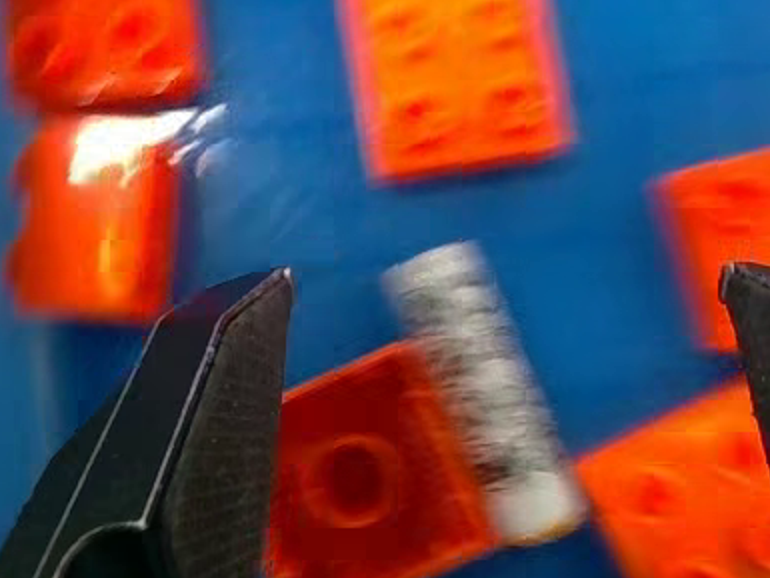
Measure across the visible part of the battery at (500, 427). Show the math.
Actual span: about 4.6 cm
Edge pixels: (424, 251), (549, 539)
Apparent span = sqrt((549 - 424)^2 + (539 - 251)^2) = 314 px
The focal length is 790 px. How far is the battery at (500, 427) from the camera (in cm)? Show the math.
Distance = focal length * actual span / apparent span = 790 * 4.6 / 314 = 11.6 cm
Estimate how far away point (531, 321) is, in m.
0.131
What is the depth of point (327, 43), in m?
0.138
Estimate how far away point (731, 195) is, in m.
0.128
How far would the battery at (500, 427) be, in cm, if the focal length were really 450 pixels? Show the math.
Distance = focal length * actual span / apparent span = 450 * 4.6 / 314 = 6.6 cm
